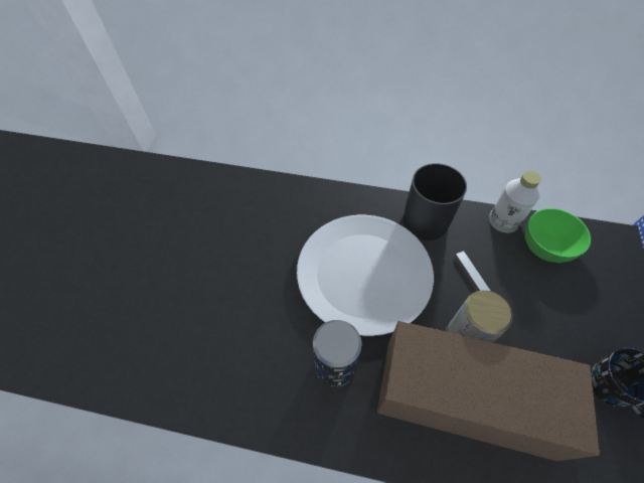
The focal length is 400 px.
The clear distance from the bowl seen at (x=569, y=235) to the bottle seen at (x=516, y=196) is 0.7cm.
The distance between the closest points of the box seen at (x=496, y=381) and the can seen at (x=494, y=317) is 0.6cm.
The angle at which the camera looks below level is 58°.
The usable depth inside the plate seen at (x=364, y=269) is 1.6cm.
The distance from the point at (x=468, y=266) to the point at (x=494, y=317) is 17.9cm.
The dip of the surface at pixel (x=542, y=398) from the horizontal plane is 0°.
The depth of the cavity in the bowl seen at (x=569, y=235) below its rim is 4.8cm.
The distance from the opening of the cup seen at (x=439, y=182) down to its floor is 11.2cm.
